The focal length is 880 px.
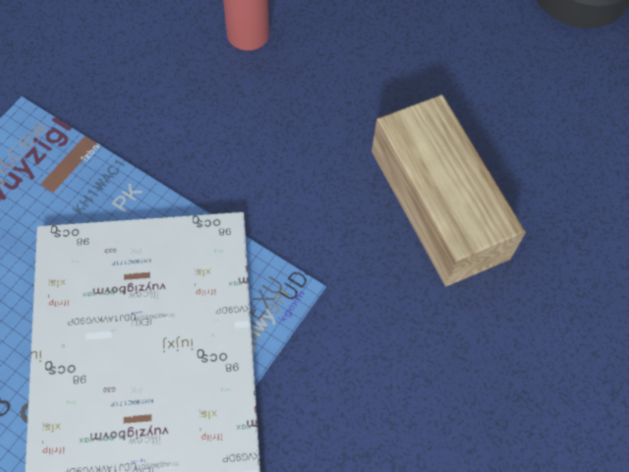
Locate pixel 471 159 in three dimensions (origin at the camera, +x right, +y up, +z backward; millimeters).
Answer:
(106, 51, -591)

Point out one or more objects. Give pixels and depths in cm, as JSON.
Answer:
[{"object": "block", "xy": [445, 190], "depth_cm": 58.1}]

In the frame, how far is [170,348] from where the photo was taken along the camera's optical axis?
1.849ft

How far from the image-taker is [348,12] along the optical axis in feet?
2.300

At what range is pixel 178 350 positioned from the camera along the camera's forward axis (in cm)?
56.3

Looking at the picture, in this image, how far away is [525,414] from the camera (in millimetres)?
565

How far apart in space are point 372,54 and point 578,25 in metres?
0.165

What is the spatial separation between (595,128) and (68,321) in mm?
406

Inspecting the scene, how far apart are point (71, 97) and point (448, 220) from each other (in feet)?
0.985

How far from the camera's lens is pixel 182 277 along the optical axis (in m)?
0.585

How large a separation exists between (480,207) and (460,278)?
0.054 metres

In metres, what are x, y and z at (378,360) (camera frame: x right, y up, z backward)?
(0.043, -0.082, -0.578)

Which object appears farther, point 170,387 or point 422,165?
point 422,165

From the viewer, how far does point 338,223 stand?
2.035 ft

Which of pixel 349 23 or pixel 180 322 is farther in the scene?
pixel 349 23

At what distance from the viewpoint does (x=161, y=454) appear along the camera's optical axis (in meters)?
0.535

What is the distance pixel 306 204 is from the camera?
2.055ft
